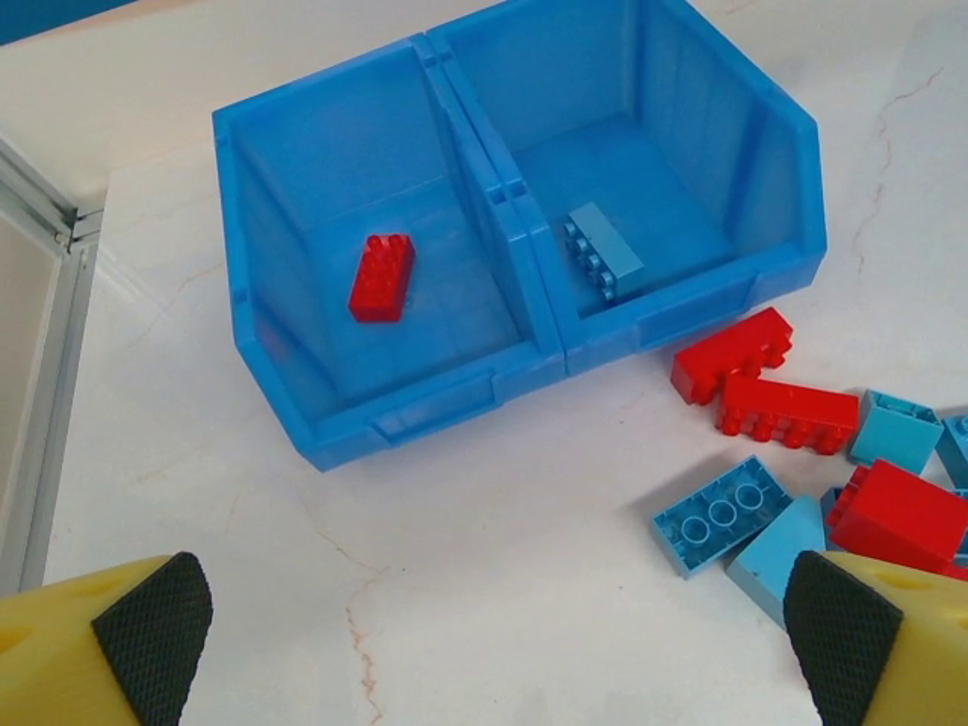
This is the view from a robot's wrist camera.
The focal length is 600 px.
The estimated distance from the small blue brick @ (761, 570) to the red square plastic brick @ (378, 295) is 277 millimetres.
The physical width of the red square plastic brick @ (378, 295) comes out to 36 millimetres.
